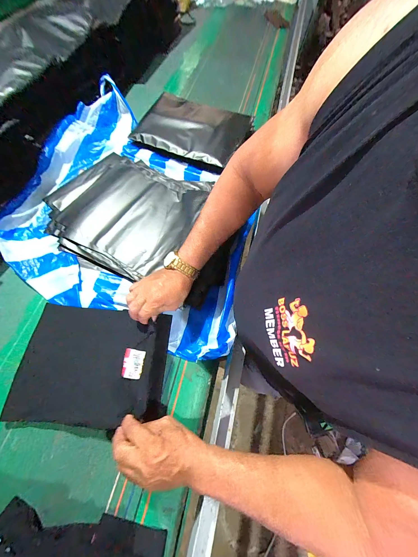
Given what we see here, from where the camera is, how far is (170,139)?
2.208 ft

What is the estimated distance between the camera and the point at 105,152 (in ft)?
2.192

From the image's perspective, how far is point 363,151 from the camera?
0.545 ft

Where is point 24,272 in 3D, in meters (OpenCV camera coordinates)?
(-0.422, -0.014, 0.497)

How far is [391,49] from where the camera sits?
0.519ft

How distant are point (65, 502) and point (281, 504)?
1.160ft

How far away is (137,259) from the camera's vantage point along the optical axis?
52.7 cm

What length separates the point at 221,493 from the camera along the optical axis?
0.977ft

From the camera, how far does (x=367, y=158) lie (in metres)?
0.164

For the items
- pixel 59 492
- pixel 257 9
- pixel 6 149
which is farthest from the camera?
pixel 257 9

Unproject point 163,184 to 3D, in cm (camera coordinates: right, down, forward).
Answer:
(-13.2, -27.0, 62.7)

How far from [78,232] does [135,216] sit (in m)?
0.142

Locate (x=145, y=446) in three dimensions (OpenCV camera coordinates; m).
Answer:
(-0.089, 0.236, 0.305)

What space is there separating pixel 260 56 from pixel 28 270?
1.342m

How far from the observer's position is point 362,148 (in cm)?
16.6

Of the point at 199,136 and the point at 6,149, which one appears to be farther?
the point at 199,136

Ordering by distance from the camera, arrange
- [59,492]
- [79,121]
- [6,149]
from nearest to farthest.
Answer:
1. [59,492]
2. [6,149]
3. [79,121]

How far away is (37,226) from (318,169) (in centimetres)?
64.7

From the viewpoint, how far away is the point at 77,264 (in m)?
0.521

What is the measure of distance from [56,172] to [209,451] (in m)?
0.747

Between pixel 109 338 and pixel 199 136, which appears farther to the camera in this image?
pixel 199 136

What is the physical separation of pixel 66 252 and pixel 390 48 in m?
0.623

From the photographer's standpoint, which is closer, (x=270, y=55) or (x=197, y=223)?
(x=197, y=223)
